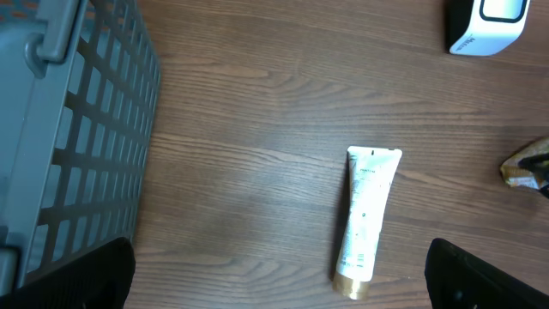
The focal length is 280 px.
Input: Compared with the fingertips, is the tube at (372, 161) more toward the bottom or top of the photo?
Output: top
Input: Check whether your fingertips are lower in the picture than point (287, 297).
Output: no
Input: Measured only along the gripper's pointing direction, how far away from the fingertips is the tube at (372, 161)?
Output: 28.5 cm
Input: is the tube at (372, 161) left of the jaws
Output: no
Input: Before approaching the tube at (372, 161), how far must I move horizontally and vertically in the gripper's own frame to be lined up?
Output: 13.9 cm right, 11.2 cm down
